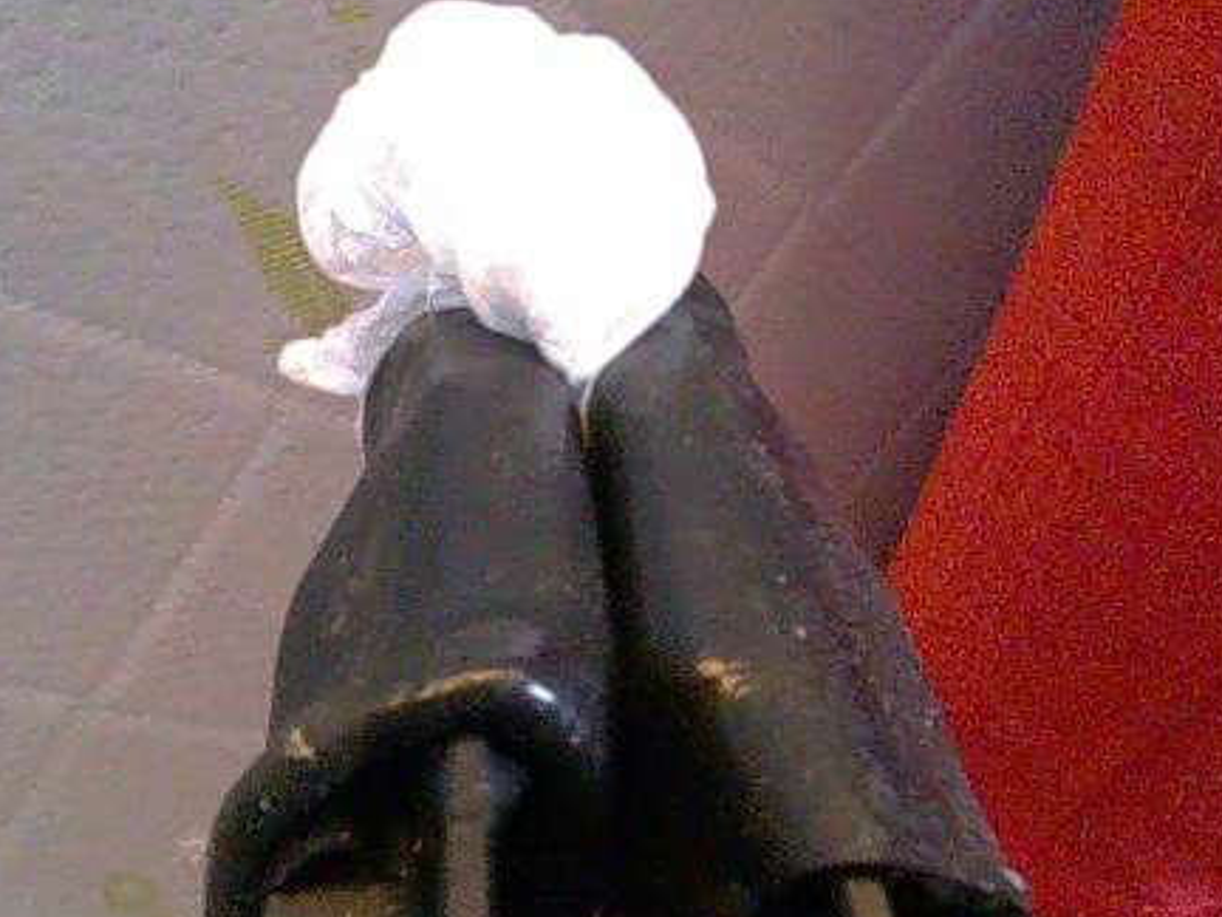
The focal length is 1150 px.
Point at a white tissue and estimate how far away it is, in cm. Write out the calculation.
Position in the image: (507, 174)
Endpoints: (493, 329), (524, 10)
Apparent span = √((524 - 493)² + (329 - 10)²) = 321 px
Real span ≈ 2.1 cm
Distance from the camera = focal length × real span / apparent span = 1150 × 2.1 / 321 = 7.5 cm
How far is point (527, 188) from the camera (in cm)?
7.3
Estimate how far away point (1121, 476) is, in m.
0.251
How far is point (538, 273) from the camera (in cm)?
7.2
